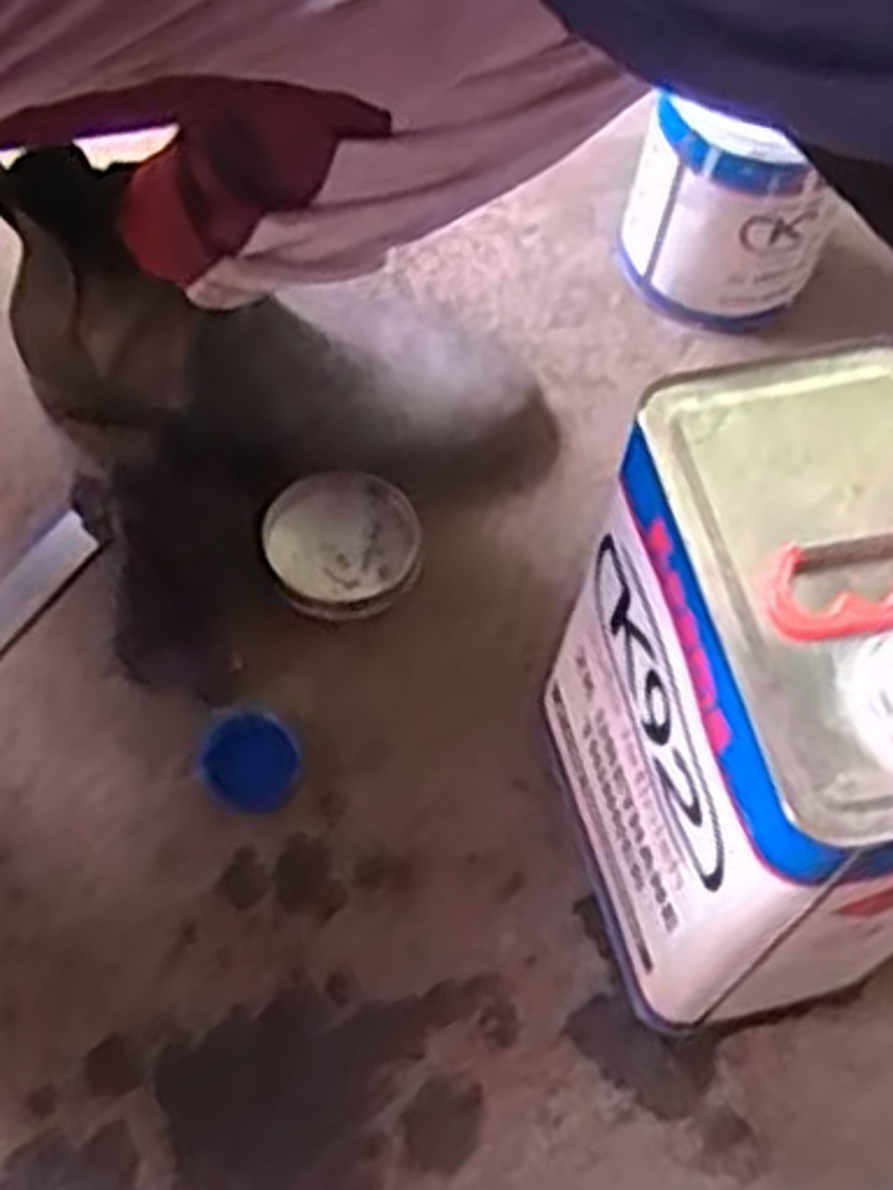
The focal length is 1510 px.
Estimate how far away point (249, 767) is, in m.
0.696
